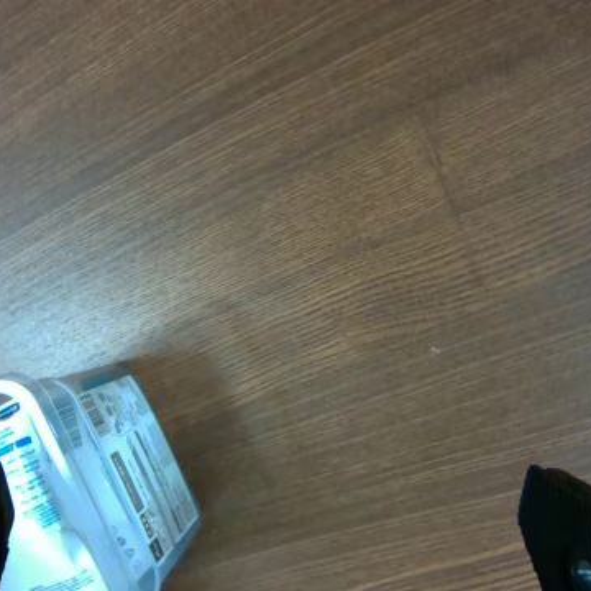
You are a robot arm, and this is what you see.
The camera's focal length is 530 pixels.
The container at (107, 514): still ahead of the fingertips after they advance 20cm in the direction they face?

nope

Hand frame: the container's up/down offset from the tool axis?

11.8cm down

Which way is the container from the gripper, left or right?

left

